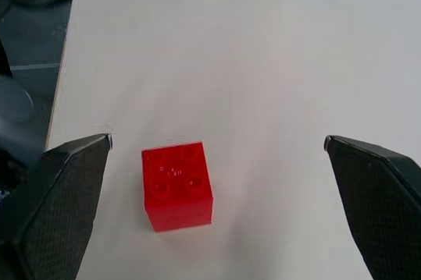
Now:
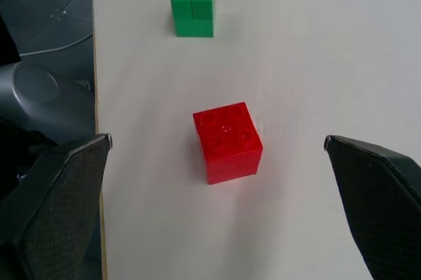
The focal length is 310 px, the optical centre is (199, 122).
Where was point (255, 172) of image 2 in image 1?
[209, 222]
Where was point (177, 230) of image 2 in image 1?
out of view
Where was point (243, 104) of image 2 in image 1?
[199, 144]
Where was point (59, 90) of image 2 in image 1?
[35, 107]
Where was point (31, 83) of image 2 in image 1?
[4, 98]
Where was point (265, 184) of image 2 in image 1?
[220, 238]
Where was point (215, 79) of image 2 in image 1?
[183, 112]
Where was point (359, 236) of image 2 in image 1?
on the gripper
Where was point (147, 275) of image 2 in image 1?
out of view
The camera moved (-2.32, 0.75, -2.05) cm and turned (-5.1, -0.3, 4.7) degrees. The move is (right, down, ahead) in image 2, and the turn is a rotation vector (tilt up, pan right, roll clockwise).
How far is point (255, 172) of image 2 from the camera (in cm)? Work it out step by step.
Match in image 1: (209, 222)
Lens distortion: small
Corrected for the turn = (209, 222) rotated by (5.1, 0.3, -4.7) degrees = (217, 191)
Disparity in x = 217 − 255 = -38 px
Pixels from centre = 217 − 199 = 18 px
Depth = (focal length × move right − pixels from centre × move ahead) ÷ disparity = (310 × (-2.32) − 18 × (-2.05)) ÷ (-38) = (-719.2 − (-36.9)) ÷ (-38) = -682.3 ÷ (-38) = 18.0 cm
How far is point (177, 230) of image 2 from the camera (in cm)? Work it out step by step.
Match in image 1: out of view, so can't triangulate
Estimated depth ≈ 17.5 cm
